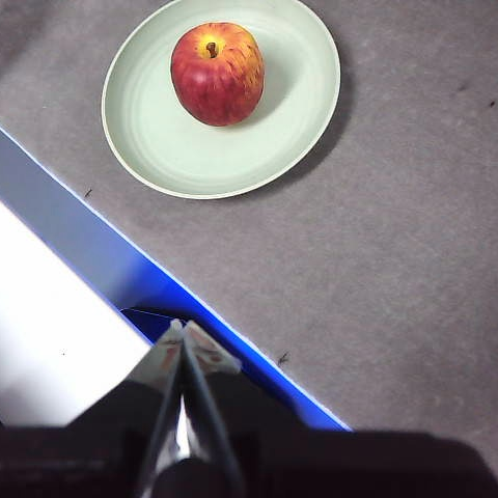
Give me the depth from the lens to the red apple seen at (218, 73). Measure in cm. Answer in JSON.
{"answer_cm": 33.7}

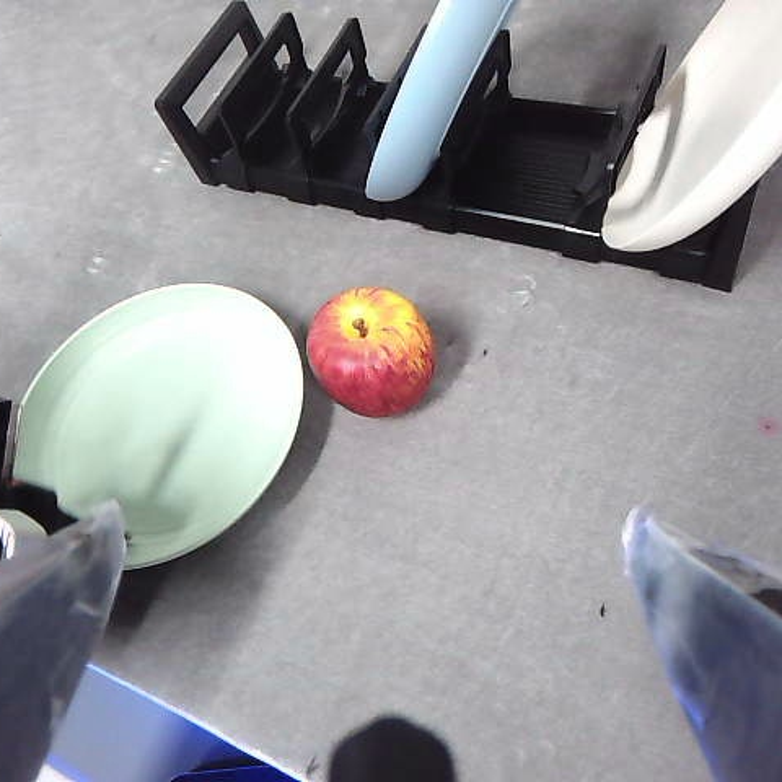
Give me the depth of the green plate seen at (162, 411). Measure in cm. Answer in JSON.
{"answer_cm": 49.1}

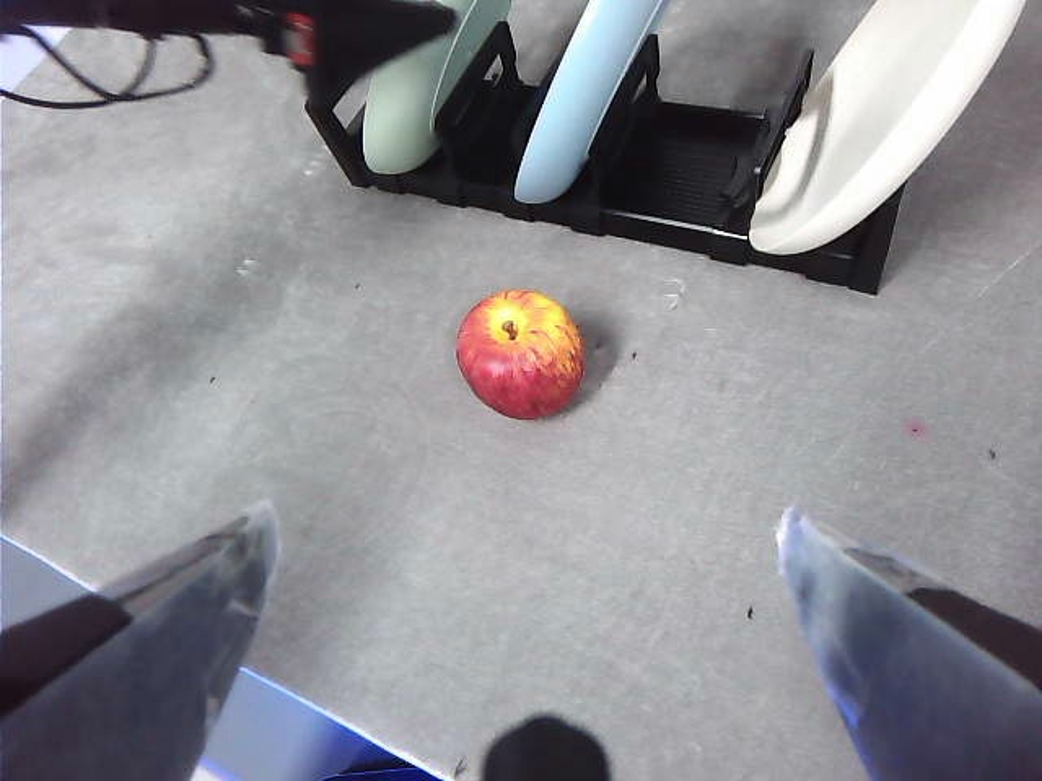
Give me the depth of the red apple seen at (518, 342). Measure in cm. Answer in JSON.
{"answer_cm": 40.4}

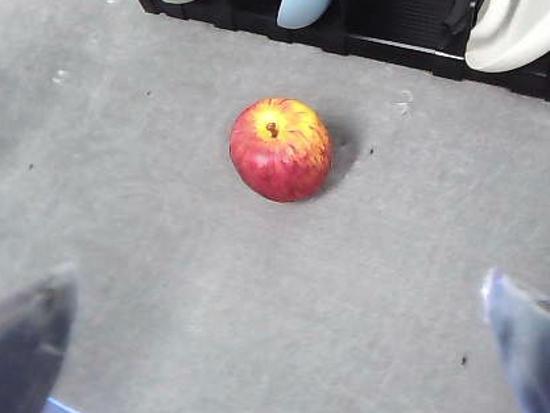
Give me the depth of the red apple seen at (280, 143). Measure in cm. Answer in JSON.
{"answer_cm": 40.6}

